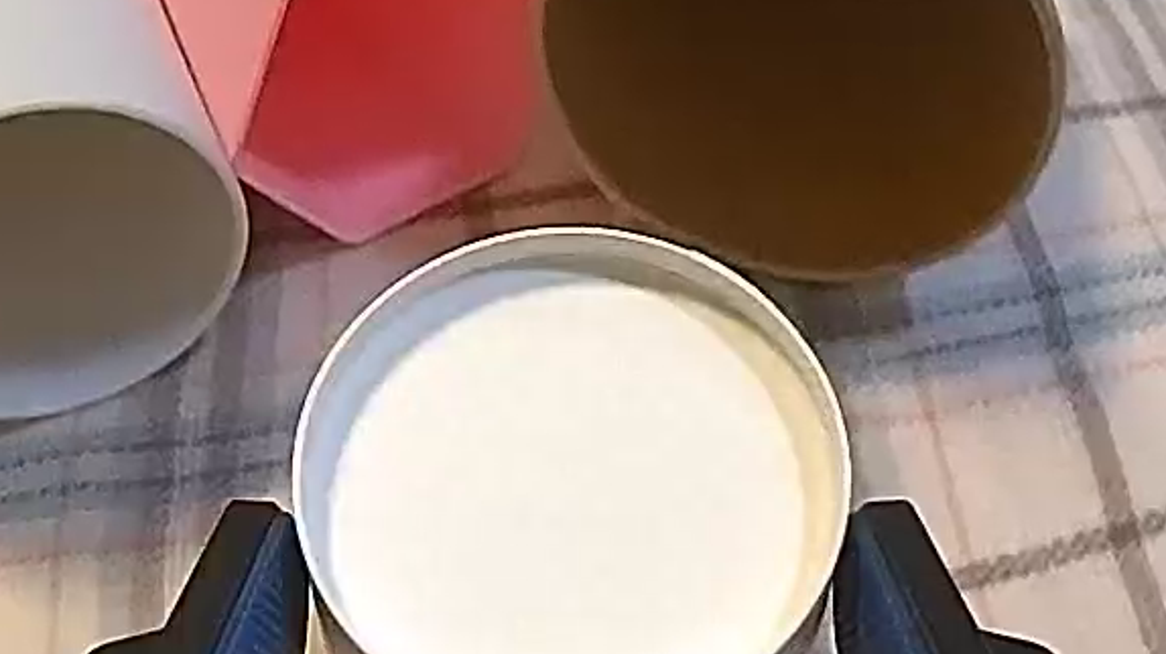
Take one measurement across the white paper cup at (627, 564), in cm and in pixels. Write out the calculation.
Actual size ≈ 4.7 cm
Opposite edges: (320, 610), (839, 533)
Size in the image = √((839 − 320)² + (610 − 533)²) = 525 px
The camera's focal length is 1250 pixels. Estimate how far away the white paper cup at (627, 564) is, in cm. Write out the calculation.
Depth = focal length × actual size ÷ size in the image = 1250 × 4.7 ÷ 525 = 11.2 cm
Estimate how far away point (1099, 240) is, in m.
0.227
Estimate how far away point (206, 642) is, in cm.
9.3
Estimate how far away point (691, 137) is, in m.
0.235
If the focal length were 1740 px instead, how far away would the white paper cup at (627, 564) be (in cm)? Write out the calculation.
Depth = focal length × actual size ÷ size in the image = 1740 × 4.7 ÷ 525 = 15.6 cm
